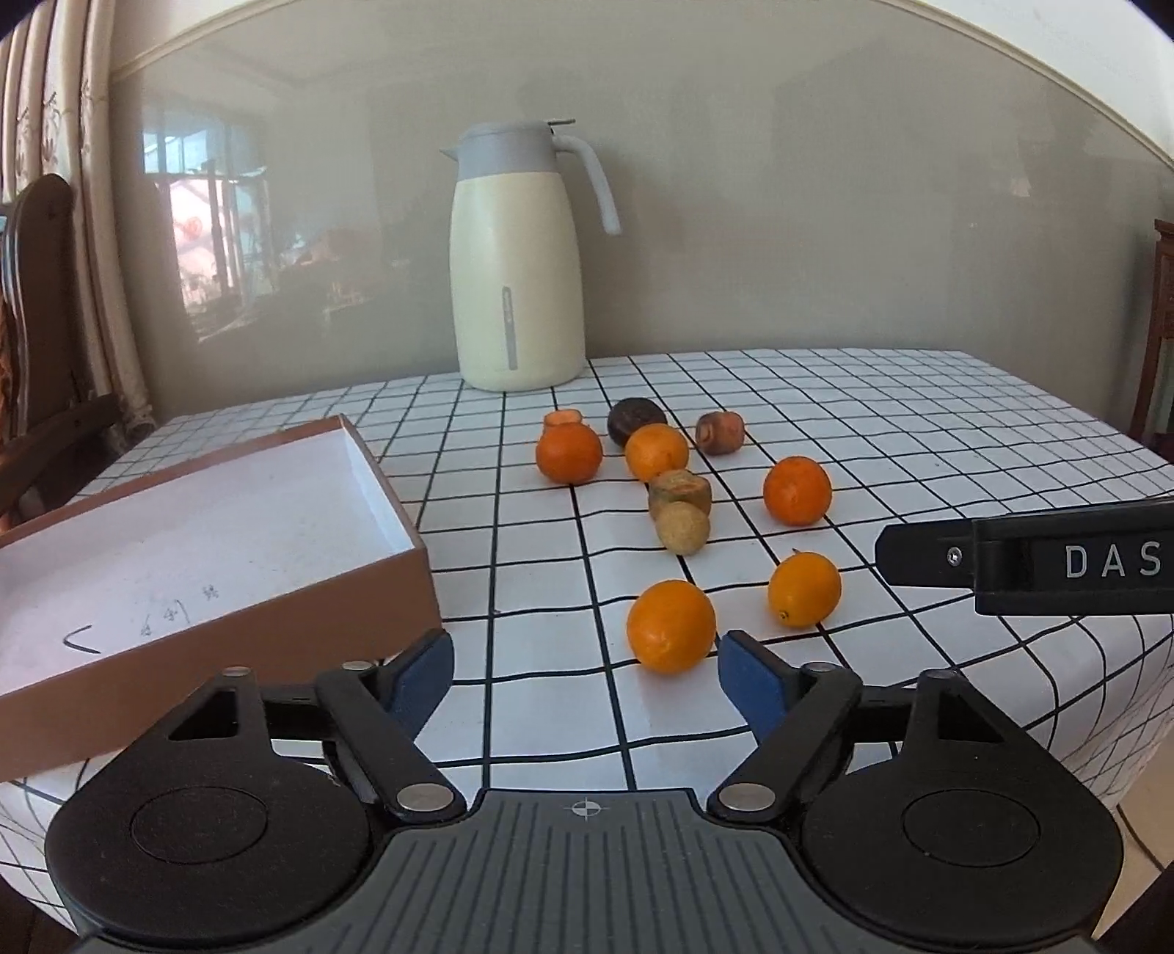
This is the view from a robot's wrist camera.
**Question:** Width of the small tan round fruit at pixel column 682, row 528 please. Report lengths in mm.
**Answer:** 26

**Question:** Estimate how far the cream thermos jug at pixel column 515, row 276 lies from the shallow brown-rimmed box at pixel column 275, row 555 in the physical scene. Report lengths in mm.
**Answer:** 323

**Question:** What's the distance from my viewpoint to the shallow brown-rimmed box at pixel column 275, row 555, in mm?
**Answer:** 280

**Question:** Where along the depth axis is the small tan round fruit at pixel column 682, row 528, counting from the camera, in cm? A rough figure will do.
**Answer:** 26

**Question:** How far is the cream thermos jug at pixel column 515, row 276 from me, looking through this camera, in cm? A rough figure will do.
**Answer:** 47

